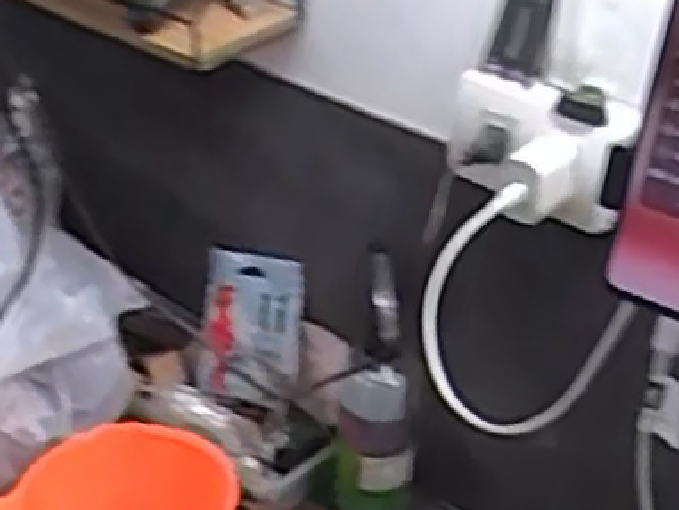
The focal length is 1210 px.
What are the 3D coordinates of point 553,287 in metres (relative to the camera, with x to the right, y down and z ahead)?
(0.142, 0.022, 0.809)

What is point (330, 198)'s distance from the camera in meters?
0.98

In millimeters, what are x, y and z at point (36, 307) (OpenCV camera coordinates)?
(-261, 45, 1044)

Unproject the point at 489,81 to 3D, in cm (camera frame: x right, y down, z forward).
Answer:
(10.2, -11.9, 83.1)

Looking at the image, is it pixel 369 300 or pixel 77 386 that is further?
pixel 77 386

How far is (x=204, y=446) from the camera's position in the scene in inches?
36.91

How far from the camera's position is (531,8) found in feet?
2.71

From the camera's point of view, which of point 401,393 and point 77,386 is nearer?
point 401,393

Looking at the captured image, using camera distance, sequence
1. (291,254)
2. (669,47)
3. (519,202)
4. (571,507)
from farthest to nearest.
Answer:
(291,254) → (571,507) → (519,202) → (669,47)

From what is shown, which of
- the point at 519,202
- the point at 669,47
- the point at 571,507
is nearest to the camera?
the point at 669,47

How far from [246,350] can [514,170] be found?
0.41 m

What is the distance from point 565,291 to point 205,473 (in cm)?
31.8

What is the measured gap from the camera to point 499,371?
2.717 ft

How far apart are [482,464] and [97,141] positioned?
0.47 meters

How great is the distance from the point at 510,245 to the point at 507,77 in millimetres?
121

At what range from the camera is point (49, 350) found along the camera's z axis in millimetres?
1057

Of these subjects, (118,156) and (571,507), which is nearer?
(571,507)

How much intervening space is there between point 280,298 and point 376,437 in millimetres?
163

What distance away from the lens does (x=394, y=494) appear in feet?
3.41

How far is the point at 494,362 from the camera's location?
32.57 inches

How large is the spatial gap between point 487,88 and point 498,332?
0.17m

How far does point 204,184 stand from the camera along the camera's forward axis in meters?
1.10

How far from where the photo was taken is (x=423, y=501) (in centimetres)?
102.6
